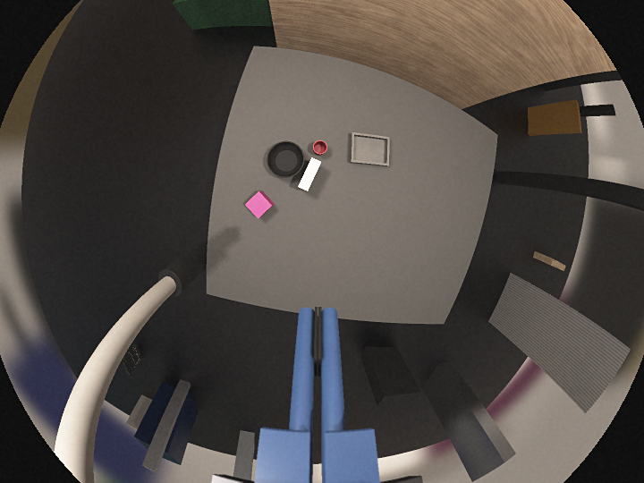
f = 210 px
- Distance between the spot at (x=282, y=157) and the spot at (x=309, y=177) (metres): 0.097 m
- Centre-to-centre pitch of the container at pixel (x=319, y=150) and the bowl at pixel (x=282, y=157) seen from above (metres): 0.080 m
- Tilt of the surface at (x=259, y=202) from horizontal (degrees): 1 deg
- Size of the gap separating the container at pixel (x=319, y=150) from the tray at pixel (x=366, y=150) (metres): 0.058 m
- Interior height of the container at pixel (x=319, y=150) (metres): 0.032 m
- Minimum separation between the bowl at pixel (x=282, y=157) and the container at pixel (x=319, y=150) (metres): 0.023 m
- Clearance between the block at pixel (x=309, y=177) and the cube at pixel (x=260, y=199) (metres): 0.070 m
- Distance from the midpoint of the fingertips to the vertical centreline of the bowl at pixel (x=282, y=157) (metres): 0.149 m
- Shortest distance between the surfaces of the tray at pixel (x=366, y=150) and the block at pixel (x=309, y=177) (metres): 0.072 m
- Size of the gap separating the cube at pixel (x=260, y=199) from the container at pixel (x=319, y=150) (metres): 0.147 m
